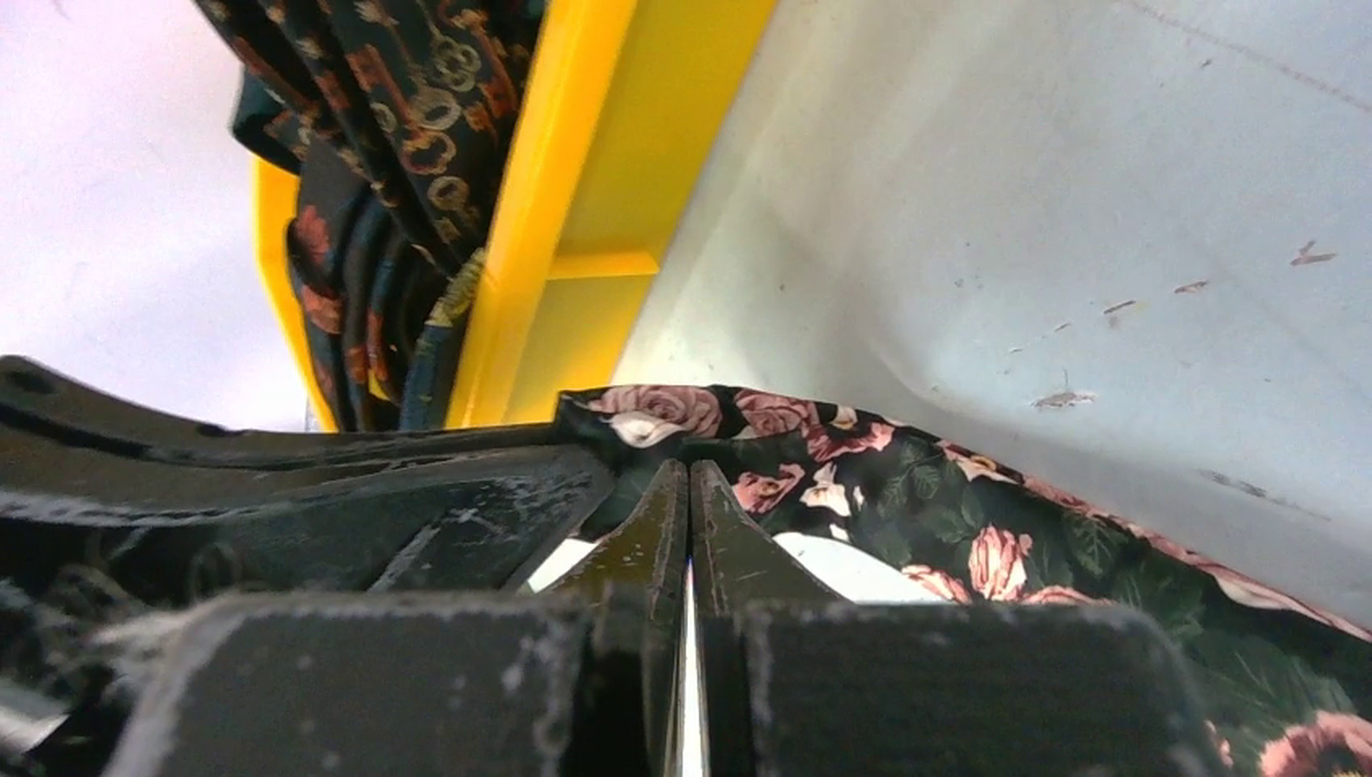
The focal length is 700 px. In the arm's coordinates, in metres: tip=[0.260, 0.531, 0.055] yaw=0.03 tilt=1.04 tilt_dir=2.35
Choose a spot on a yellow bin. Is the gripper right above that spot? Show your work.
Yellow bin: at (641, 60)
Where the gripper would land: (829, 434)
Gap right in the picture ≈ -0.019 m
Gap up in the picture ≈ 0.087 m
Picture right, in the arm's axes = (cos(yaw), sin(yaw)) = (cos(0.03), sin(0.03)) = (1.000, 0.030)
Picture up, in the arm's axes = (-sin(yaw), cos(yaw)) = (-0.030, 1.000)
Move = gap right · picture right + gap up · picture up = -0.019 · (1.000, 0.030) + 0.087 · (-0.030, 1.000) = (-0.022, 0.086) m
Goal = tip + move = (0.260, 0.531) + (-0.022, 0.086) = (0.238, 0.617) m
Distance to move = √((-0.022)² + 0.086²) = 0.089 m
Lined up (within 0.02 m)? 0.089 ≥ 0.02, so no
